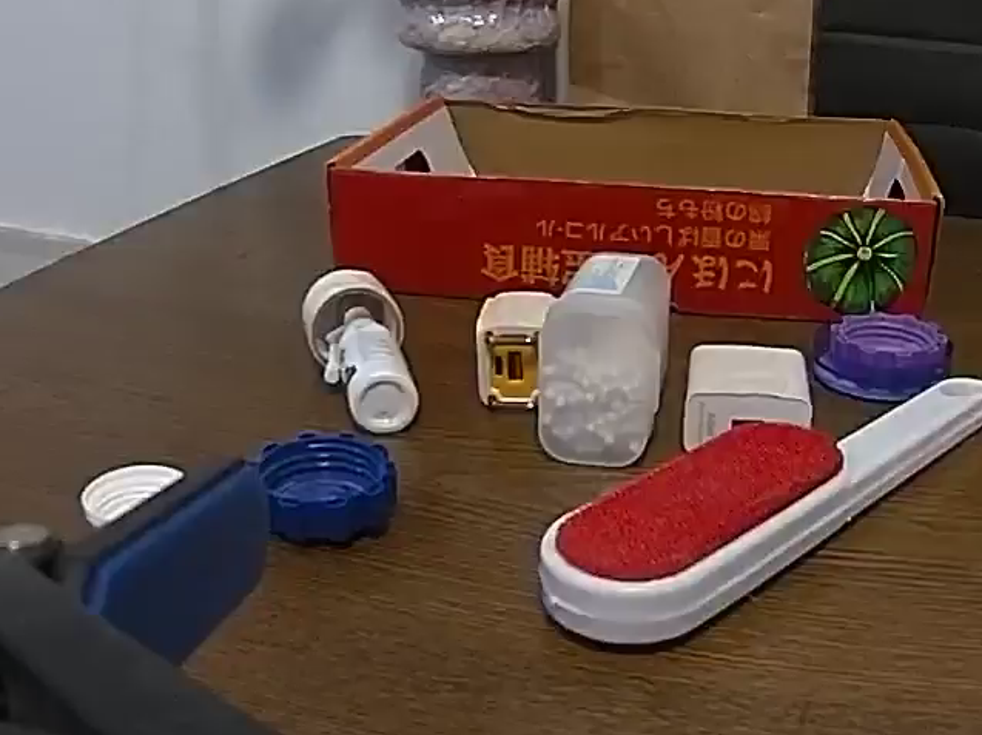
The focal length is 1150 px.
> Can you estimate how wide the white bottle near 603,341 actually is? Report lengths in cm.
A gripper closing on the white bottle near 603,341 needs an opening of about 4.8 cm.
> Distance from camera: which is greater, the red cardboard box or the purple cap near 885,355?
Of the red cardboard box and the purple cap near 885,355, the one with the larger depth is the red cardboard box.
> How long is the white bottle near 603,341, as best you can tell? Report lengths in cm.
Physically, the white bottle near 603,341 is about 8.8 cm in length.
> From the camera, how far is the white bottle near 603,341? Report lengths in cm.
From the lens, the white bottle near 603,341 is about 43.4 cm away.
